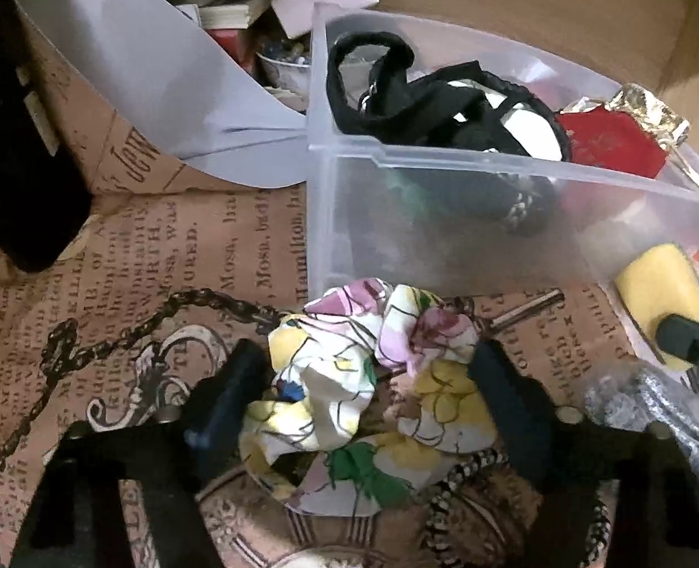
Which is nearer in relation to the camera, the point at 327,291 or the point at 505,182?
the point at 505,182

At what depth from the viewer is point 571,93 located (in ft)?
0.684

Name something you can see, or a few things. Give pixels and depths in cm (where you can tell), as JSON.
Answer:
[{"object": "clear plastic bin", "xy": [482, 206]}, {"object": "floral fabric scrunchie", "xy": [369, 387], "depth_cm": 10.3}, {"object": "newsprint-patterned sheet", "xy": [189, 252], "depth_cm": 14.6}]

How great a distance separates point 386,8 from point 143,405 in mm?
337

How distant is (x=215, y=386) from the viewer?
0.084 m

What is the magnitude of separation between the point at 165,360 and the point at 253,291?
46 mm

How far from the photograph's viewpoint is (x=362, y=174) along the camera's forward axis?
7.3cm

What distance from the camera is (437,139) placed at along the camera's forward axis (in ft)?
0.344

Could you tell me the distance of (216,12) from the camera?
5.85 inches

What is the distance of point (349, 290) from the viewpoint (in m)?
0.110

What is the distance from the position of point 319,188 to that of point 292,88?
179 millimetres

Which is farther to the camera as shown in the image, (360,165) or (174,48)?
(174,48)

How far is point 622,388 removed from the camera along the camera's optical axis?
0.105 meters

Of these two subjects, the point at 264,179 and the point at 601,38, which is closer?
the point at 264,179

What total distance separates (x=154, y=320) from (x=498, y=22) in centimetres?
37.2

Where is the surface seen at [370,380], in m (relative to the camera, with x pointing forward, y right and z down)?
(0.104, 0.006, 0.030)

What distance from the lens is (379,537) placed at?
0.086m

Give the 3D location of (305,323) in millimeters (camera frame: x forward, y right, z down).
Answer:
(106, -14, 12)
